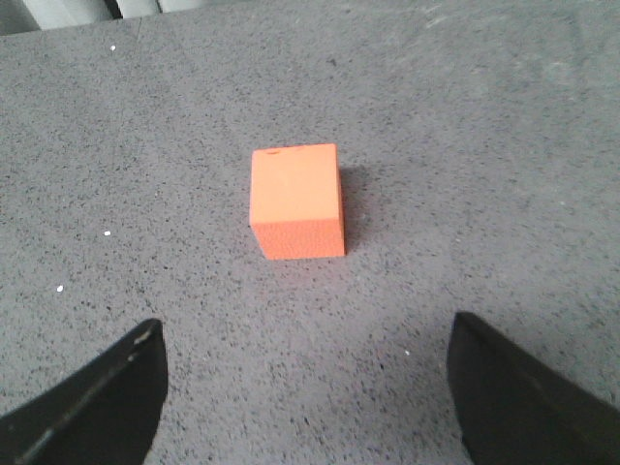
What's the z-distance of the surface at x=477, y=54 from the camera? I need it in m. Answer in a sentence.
The surface at x=477, y=54 has a depth from the camera of 0.438 m.
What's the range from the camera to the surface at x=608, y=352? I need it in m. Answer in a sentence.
In this image, the depth of the surface at x=608, y=352 is roughly 0.302 m.
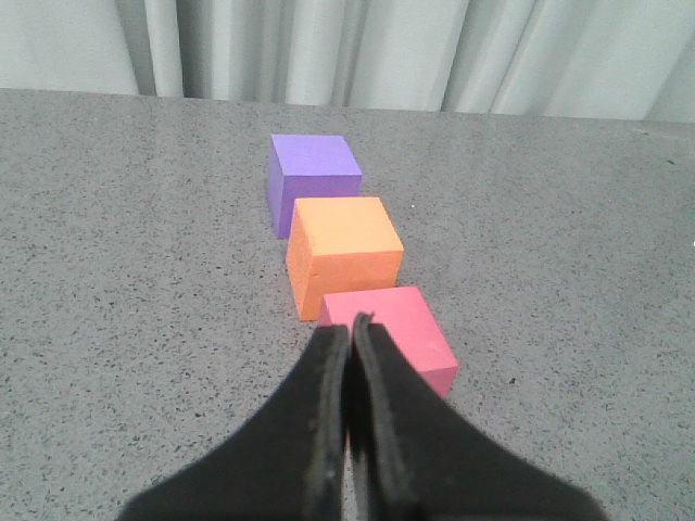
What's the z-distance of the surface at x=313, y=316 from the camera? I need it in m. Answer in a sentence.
The surface at x=313, y=316 has a depth from the camera of 0.356 m.
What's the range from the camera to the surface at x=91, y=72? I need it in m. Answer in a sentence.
In this image, the depth of the surface at x=91, y=72 is roughly 0.545 m.
